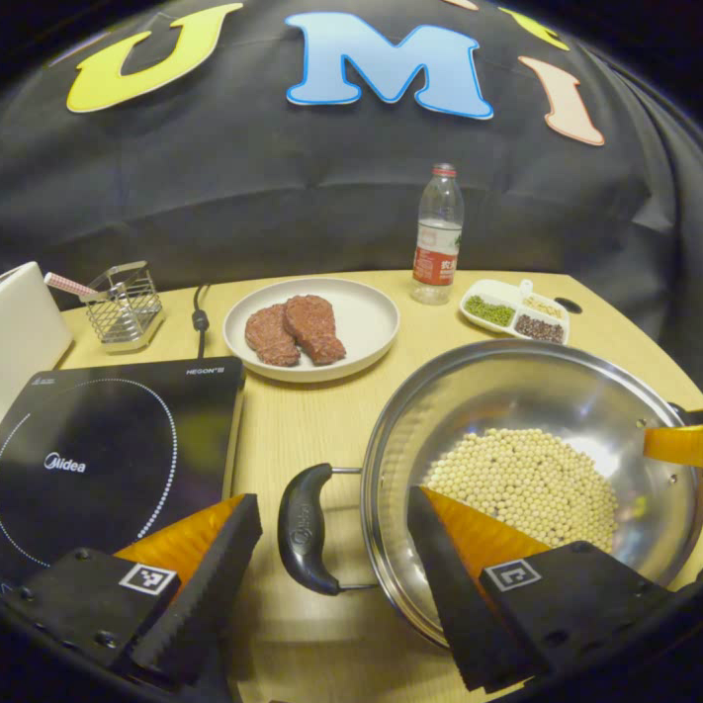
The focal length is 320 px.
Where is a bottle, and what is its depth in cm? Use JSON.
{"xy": [439, 230], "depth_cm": 36.4}
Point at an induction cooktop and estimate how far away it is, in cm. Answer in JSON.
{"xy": [110, 456], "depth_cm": 18.3}
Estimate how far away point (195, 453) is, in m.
0.193
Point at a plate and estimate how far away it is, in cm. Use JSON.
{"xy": [364, 309], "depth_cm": 42.0}
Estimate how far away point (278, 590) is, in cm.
16.2
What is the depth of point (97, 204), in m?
0.382
